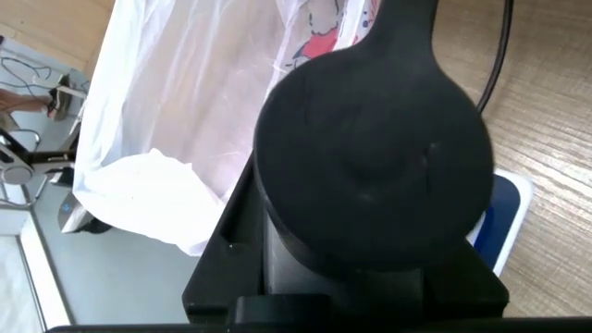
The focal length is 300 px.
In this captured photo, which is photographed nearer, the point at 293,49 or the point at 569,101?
the point at 569,101

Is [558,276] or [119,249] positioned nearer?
[558,276]

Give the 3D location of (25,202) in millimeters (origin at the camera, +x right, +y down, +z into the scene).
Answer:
(-2413, 337, 2676)

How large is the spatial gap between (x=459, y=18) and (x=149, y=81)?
30.0 cm

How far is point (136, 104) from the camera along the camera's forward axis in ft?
1.031

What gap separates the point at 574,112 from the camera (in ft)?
0.655

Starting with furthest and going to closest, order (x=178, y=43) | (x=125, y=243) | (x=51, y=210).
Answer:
(x=51, y=210) > (x=125, y=243) > (x=178, y=43)

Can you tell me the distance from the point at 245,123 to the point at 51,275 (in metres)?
2.623

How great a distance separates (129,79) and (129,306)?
68.53 inches

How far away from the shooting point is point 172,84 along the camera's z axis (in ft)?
1.116

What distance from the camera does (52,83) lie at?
2.588 metres

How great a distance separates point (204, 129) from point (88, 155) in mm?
125

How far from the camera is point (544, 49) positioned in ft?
0.706

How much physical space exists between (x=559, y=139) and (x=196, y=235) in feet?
0.853

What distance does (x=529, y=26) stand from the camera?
223mm

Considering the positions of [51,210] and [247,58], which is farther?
[51,210]

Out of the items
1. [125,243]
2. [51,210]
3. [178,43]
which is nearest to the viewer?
[178,43]

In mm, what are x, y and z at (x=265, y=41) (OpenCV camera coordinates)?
(-34, -138, 337)

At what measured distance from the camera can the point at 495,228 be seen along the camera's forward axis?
16.3 cm

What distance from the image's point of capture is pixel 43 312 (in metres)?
2.093

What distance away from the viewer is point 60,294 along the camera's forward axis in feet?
6.765

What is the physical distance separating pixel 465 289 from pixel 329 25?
0.285m

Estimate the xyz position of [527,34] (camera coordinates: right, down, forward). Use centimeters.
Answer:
(17.2, -9.6, 22.3)
